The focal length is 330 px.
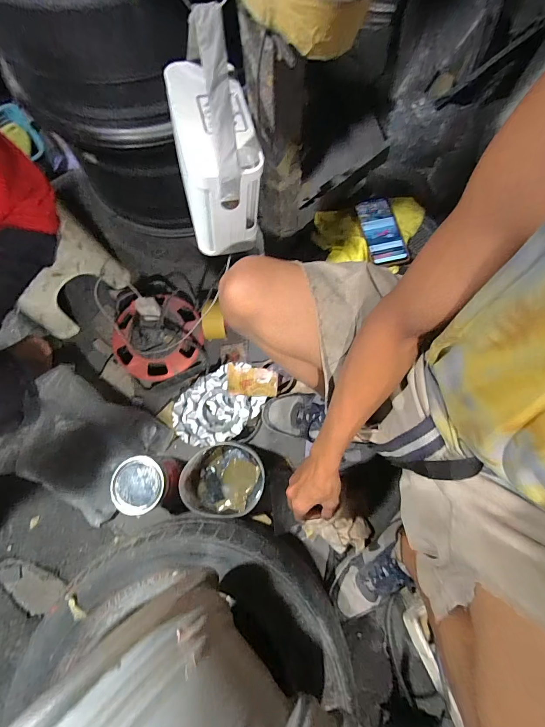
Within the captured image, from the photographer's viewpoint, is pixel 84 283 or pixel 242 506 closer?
pixel 242 506

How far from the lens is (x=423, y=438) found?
418 mm

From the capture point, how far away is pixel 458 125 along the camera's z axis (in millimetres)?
652

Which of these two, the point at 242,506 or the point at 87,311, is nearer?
the point at 242,506

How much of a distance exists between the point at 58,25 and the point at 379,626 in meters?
1.14

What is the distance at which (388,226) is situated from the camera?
0.67m

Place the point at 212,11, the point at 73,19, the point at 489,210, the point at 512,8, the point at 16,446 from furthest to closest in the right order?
the point at 512,8 > the point at 16,446 > the point at 73,19 > the point at 212,11 > the point at 489,210

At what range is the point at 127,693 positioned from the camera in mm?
297

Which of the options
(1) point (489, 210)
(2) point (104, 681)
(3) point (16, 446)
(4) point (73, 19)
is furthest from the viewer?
(3) point (16, 446)

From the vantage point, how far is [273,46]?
0.34 m

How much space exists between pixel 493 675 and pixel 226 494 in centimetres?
47.6

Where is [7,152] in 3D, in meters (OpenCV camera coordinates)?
(-0.406, -0.323, 0.512)

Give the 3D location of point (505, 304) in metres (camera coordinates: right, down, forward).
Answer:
(0.180, -0.045, 0.258)

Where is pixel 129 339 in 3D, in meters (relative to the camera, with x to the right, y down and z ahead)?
(-0.319, -0.054, 0.744)

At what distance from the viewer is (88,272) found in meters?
0.75

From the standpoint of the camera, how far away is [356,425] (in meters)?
0.47

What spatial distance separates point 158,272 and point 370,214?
0.54m

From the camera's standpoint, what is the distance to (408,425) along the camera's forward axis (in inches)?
17.31

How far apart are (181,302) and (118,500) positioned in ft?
1.40

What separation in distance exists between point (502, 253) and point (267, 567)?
55.1cm

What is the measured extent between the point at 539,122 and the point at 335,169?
0.88 m

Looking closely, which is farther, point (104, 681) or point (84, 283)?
point (84, 283)

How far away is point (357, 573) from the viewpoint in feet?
2.10
